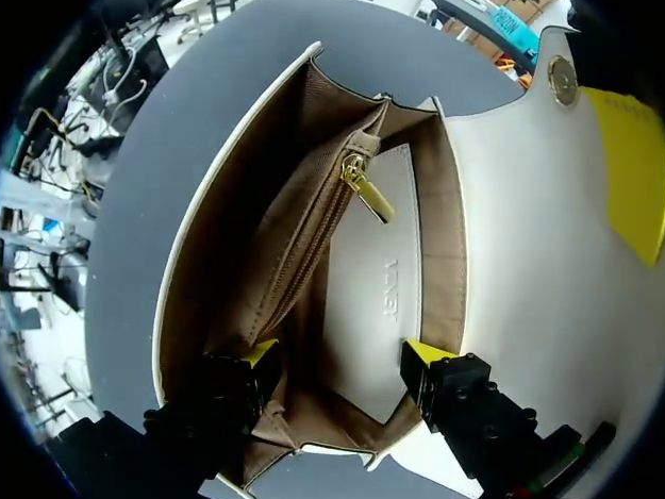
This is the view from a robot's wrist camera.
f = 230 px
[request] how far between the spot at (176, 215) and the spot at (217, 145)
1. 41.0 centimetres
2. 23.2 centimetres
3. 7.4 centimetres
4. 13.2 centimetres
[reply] 3
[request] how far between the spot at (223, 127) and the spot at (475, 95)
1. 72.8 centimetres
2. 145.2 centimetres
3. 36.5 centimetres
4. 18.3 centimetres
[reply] 3
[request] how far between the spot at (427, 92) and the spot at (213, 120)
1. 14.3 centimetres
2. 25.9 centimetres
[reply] 2
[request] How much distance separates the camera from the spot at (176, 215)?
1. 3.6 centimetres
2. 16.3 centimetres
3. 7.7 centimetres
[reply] 2
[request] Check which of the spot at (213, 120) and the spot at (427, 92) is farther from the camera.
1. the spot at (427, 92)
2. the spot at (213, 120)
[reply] 1
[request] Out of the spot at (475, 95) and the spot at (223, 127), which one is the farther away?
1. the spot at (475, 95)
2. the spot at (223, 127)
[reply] 1
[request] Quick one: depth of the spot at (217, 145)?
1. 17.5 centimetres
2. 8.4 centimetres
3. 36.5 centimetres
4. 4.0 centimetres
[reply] 1
